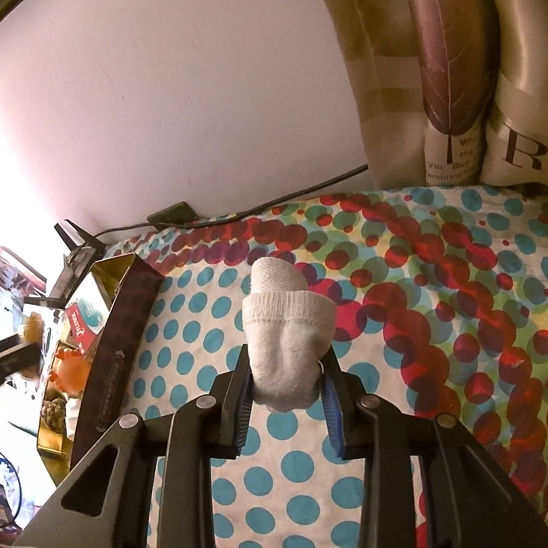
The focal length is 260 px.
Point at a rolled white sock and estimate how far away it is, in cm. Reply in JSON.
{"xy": [286, 333], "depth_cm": 9.7}
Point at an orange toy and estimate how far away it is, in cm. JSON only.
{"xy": [71, 367], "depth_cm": 21.1}
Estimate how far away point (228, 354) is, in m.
0.218
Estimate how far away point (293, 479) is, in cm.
14.3
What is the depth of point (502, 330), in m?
0.133
